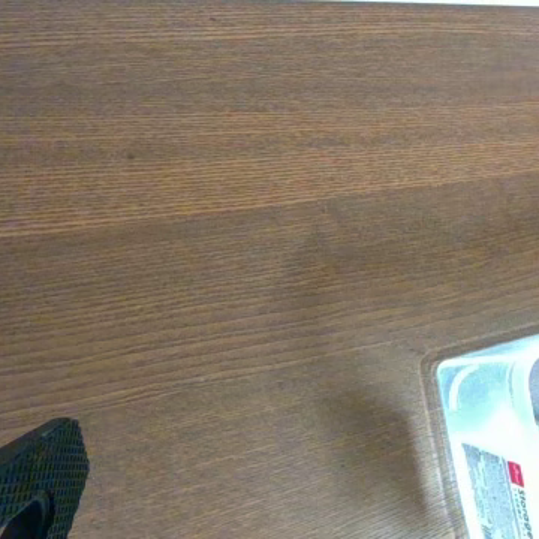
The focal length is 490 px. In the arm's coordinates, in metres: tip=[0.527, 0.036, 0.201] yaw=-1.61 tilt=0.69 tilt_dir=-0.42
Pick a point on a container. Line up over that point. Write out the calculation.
Container: at (467, 393)
Going straight down, the gripper lands at: (215, 386)
Error right in the image ≈ 0.150 m
Error up in the image ≈ -0.004 m
Image right, in the arm's axes = (cos(yaw), sin(yaw)) = (cos(-1.61), sin(-1.61)) = (-0.039, -0.999)
Image up, in the arm's axes = (-sin(yaw), cos(yaw)) = (0.999, -0.039)
Move = error right · image right + error up · image up = 0.150 · (-0.039, -0.999) + (-0.004) · (0.999, -0.039) = (-0.010, -0.150) m
New position = tip + move = (0.527, 0.036) + (-0.010, -0.150) = (0.517, -0.114) m
Length of the move = √((-0.010)² + (-0.150)²) = 0.150 m
Lined up to begin with (within 0.02 m)? 0.150 ≥ 0.02, so no
